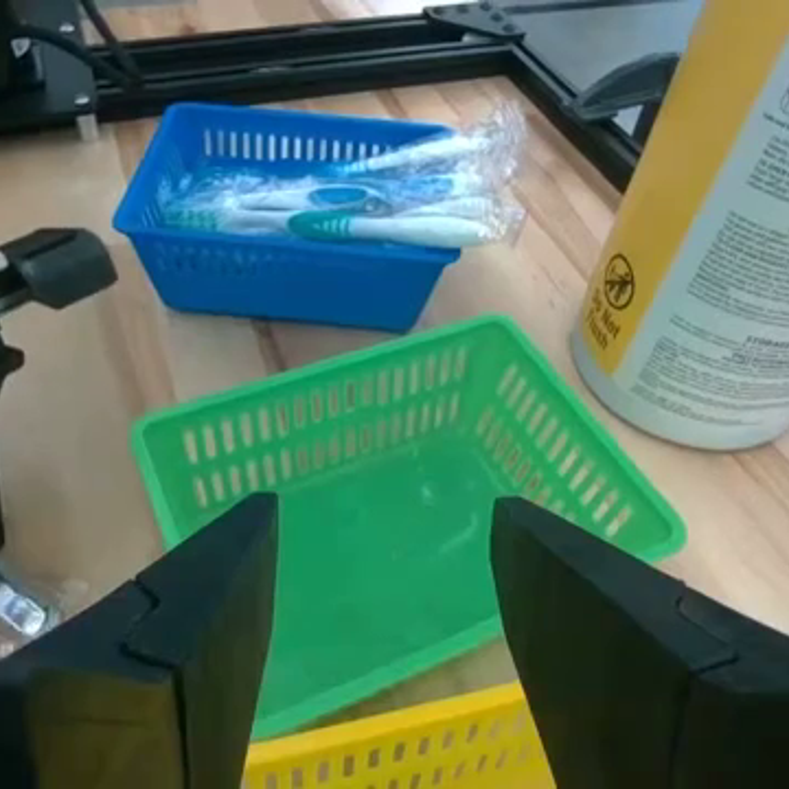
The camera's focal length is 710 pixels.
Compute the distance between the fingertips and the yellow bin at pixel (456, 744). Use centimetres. Around 12 cm.
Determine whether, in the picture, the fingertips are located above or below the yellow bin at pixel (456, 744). Above.
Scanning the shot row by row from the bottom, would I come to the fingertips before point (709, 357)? Yes.
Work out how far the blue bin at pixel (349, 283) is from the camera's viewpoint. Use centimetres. Around 32 cm.
